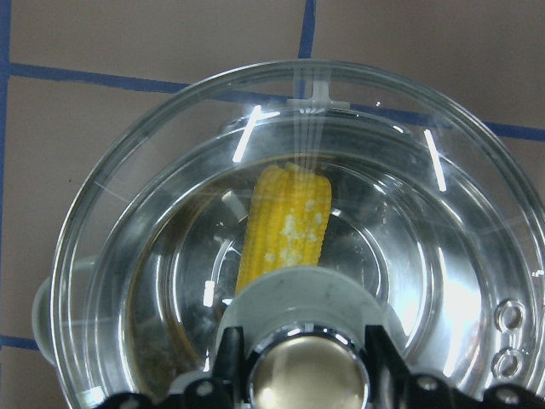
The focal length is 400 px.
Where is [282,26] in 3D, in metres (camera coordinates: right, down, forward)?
(0.006, -0.143, 0.318)

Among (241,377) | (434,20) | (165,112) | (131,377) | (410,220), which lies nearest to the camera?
(241,377)

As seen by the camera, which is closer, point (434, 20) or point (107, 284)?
point (107, 284)

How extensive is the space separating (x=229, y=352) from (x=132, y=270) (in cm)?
11.3

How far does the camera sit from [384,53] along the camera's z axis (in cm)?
32.0

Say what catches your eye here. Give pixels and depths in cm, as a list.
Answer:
- knob [302,380]: 14.4 cm

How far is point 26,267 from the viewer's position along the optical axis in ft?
1.134

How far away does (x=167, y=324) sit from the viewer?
263 mm

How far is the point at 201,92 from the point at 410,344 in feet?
0.735

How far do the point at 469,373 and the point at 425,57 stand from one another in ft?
0.772

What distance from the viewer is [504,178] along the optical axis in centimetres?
20.6

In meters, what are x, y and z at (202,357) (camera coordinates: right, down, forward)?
(-0.051, 0.108, 0.281)

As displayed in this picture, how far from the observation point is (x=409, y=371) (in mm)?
120

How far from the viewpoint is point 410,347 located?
0.934 ft

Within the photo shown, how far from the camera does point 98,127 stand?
12.96 inches

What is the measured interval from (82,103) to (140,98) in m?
0.049

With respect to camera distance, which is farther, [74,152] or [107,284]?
[74,152]

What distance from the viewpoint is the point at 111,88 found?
12.80 inches
